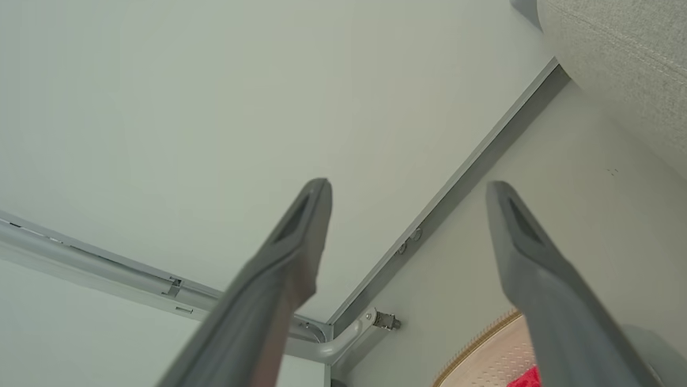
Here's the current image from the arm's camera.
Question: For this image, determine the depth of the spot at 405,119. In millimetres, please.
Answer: Approximately 786 mm

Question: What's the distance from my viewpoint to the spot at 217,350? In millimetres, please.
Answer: Approximately 68 mm

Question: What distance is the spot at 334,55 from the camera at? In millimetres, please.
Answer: Approximately 716 mm

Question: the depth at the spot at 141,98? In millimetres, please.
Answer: Approximately 768 mm

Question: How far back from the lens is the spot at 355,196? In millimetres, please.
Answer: Approximately 896 mm

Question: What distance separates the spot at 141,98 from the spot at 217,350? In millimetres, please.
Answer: Approximately 813 mm

